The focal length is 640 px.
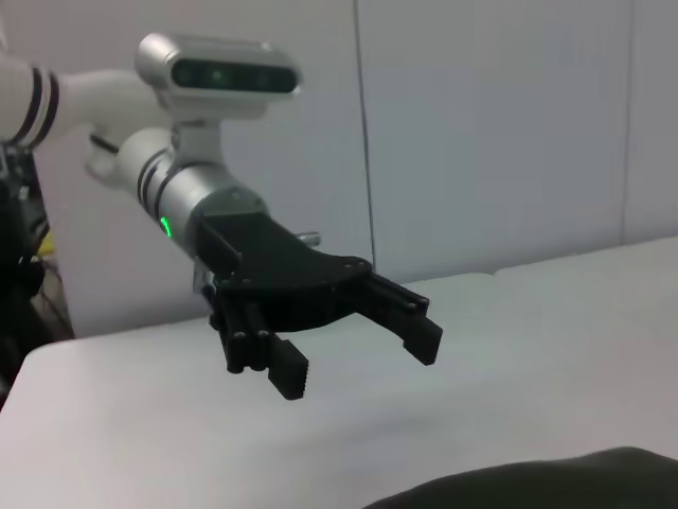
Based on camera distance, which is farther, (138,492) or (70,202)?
(70,202)

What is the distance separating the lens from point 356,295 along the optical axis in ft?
1.163

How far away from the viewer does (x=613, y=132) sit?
0.906m

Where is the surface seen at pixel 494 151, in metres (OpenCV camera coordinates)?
(0.202, -0.143, 0.876)

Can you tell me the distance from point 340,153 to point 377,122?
0.062 m

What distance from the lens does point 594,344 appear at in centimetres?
64.8

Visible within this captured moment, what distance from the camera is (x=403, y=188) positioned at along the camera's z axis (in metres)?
0.863

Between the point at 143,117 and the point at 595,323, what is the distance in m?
0.503

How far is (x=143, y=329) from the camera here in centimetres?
79.9

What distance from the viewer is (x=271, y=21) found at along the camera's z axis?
75.8cm

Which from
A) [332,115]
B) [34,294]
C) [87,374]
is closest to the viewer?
[87,374]

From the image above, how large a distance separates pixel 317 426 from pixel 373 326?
215mm

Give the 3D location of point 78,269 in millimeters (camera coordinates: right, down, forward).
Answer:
(-330, 17, 800)

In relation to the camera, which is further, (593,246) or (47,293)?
(47,293)

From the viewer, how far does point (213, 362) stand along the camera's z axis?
2.261 feet

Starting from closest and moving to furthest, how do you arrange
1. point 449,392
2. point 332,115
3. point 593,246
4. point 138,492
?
point 138,492 < point 449,392 < point 332,115 < point 593,246

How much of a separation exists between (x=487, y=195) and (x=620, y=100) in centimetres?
22.3

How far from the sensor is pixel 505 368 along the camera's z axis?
0.618 metres

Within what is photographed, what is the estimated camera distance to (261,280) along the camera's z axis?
33.7 cm

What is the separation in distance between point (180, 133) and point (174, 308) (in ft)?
1.473

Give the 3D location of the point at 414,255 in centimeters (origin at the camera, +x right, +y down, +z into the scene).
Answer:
(9.7, -0.2, 89.7)

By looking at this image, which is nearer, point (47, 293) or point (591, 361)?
point (591, 361)

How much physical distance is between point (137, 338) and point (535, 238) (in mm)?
561
